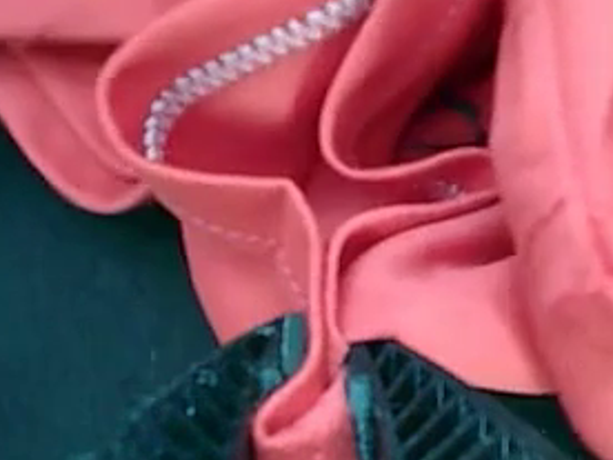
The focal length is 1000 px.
1. Estimate depth: the point at (3,296).
It's roughly 8.8 in from the lens.
2. What's the spatial distance between the point at (589,50) and the point at (34,296)?
roughly 5.3 in
3. the camera and the point at (56,452) less than 15 in apart?
Yes
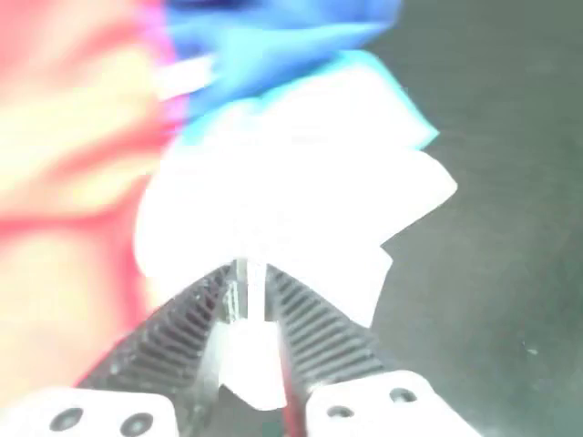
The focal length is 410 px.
4. Estimate depth: the blue shirt at pixel (274,37).
It's roughly 8.2 in from the lens.
5. What's the spatial distance between the blue shirt at pixel (274,37) and the point at (485,330)?
roughly 7.8 in
6. the camera and the point at (485,330) less than 6 in apart?
No
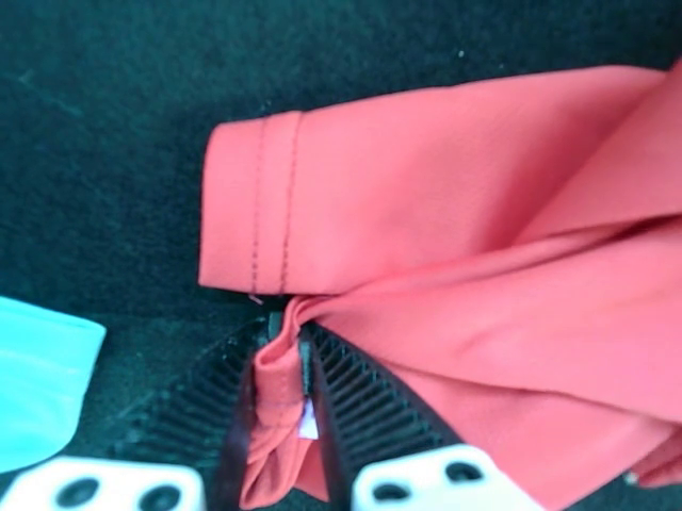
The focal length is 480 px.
7. Estimate depth: the red shirt at pixel (448,233).
It's roughly 5.4 in from the lens.
8. What's the spatial distance between the stitched hem at pixel (257,201) and the point at (367,421)?
roughly 2.8 in
9. the camera and the stitched hem at pixel (257,201) less than 7 in apart?
Yes
